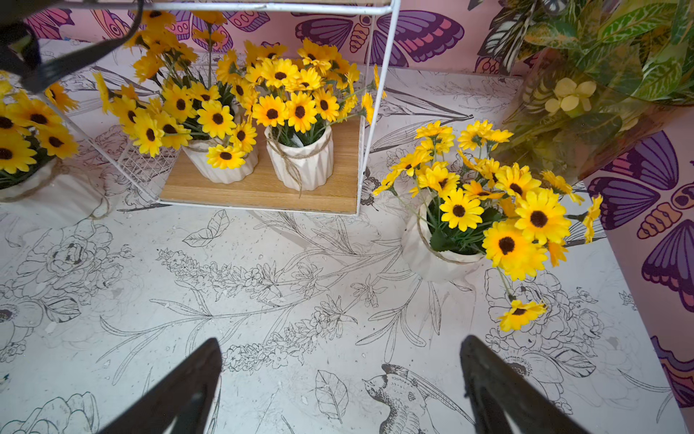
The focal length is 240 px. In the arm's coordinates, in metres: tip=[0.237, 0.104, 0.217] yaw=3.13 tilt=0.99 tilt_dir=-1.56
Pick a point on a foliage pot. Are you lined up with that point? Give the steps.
Foliage pot: at (569, 142)
Going straight down, the gripper lands at: (346, 361)
Gap right in the picture ~ 0.284 m
Gap up in the picture ~ 0.227 m
Picture right, in the arm's axes = (cos(yaw), sin(yaw)) = (cos(3.13), sin(3.13)) = (-1.000, 0.012)
Picture up, in the arm's axes = (-sin(yaw), cos(yaw)) = (-0.012, -1.000)
Move = gap right * picture right + gap up * picture up = 0.284 * (-1.000, 0.012) + 0.227 * (-0.012, -1.000) = (-0.287, -0.224) m
Goal = tip + move = (0.237, 0.104) + (-0.287, -0.224) = (-0.050, -0.120) m
Distance to move = sqrt((-0.287)**2 + (-0.224)**2) = 0.364 m
Lined up (within 0.02 m)? 0.364 >= 0.02, so no
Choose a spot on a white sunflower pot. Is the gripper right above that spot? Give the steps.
White sunflower pot: at (312, 158)
Going straight down, the gripper lands at: (346, 361)
Gap right in the picture ~ -0.040 m
Gap up in the picture ~ 0.195 m
Picture right, in the arm's axes = (cos(yaw), sin(yaw)) = (cos(3.13), sin(3.13)) = (-1.000, 0.012)
Picture up, in the arm's axes = (-sin(yaw), cos(yaw)) = (-0.012, -1.000)
Move = gap right * picture right + gap up * picture up = -0.040 * (-1.000, 0.012) + 0.195 * (-0.012, -1.000) = (0.038, -0.195) m
Goal = tip + move = (0.237, 0.104) + (0.038, -0.195) = (0.275, -0.091) m
Distance to move = sqrt(0.038**2 + (-0.195)**2) = 0.199 m
Lined up (within 0.02 m)? 0.199 >= 0.02, so no
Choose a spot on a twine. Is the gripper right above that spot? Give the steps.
Twine: at (290, 166)
Going straight down, the gripper lands at: (346, 361)
Gap right in the picture ~ -0.068 m
Gap up in the picture ~ 0.193 m
Picture right, in the arm's axes = (cos(yaw), sin(yaw)) = (cos(3.13), sin(3.13)) = (-1.000, 0.012)
Picture up, in the arm's axes = (-sin(yaw), cos(yaw)) = (-0.012, -1.000)
Move = gap right * picture right + gap up * picture up = -0.068 * (-1.000, 0.012) + 0.193 * (-0.012, -1.000) = (0.066, -0.194) m
Goal = tip + move = (0.237, 0.104) + (0.066, -0.194) = (0.303, -0.090) m
Distance to move = sqrt(0.066**2 + (-0.194)**2) = 0.205 m
Lined up (within 0.02 m)? 0.205 >= 0.02, so no
